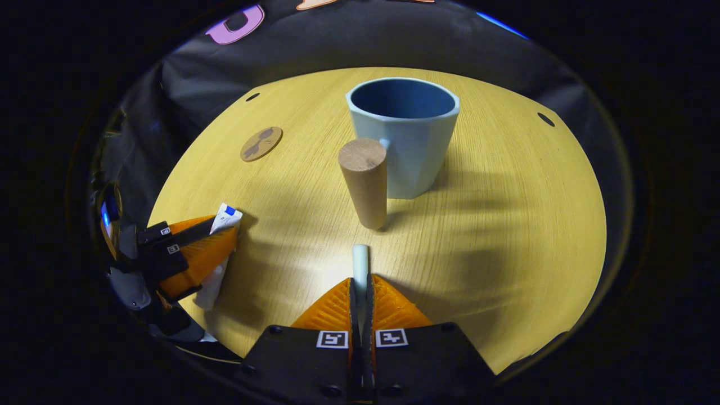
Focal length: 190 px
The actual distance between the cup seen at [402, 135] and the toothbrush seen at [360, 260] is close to eleven centimetres.
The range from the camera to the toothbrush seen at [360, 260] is fourteen centimetres.
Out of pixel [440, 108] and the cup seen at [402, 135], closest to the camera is the cup seen at [402, 135].
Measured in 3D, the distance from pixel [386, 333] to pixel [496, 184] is nineteen centimetres.
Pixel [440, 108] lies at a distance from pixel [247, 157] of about twenty-seven centimetres.
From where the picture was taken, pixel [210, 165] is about twenty-six centimetres away.
